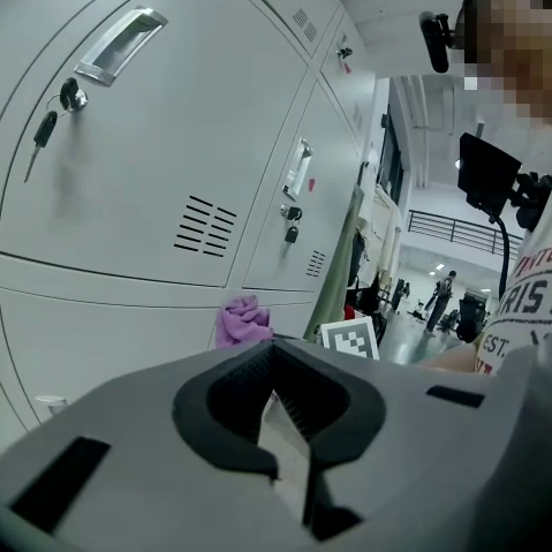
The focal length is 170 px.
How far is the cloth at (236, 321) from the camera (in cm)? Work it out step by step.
Physical size ≈ 8.2 cm
Endpoints: (215, 326), (269, 314)
Apparent size = sqrt((269 - 215)^2 + (326 - 314)^2) = 55 px
Distance from the camera = focal length * physical size / apparent size = 170 * 8.2 / 55 = 25.3 cm
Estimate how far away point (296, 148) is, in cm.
26.9
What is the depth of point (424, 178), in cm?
443.7
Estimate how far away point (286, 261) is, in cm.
33.0
